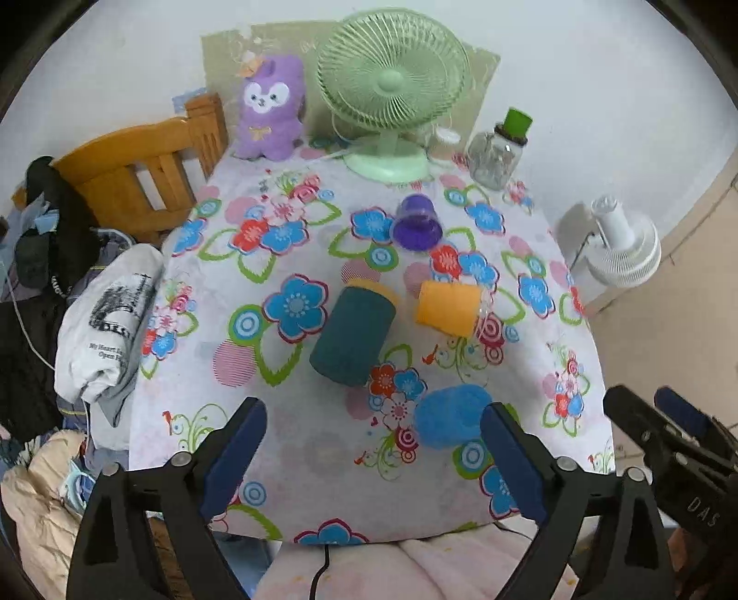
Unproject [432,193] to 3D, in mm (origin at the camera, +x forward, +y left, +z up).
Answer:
(488, -116, 243)

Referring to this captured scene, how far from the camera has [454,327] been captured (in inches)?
12.74

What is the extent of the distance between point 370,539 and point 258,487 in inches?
5.31

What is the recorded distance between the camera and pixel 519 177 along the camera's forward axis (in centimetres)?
58.9

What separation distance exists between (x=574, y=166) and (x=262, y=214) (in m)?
0.829

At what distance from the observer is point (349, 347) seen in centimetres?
28.3

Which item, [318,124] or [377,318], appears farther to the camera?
[318,124]

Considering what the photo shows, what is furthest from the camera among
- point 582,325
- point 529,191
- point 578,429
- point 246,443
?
point 529,191

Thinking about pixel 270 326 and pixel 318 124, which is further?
pixel 318 124

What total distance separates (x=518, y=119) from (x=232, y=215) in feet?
1.799

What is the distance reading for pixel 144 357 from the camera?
28.7cm

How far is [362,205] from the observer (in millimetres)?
448

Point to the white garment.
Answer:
(109, 323)

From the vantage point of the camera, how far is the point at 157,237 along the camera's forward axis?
0.683 meters

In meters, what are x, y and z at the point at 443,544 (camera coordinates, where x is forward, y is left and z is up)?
(0.217, -0.073, -0.228)

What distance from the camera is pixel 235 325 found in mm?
329

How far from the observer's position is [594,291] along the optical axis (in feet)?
3.776

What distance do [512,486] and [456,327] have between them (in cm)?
25.8
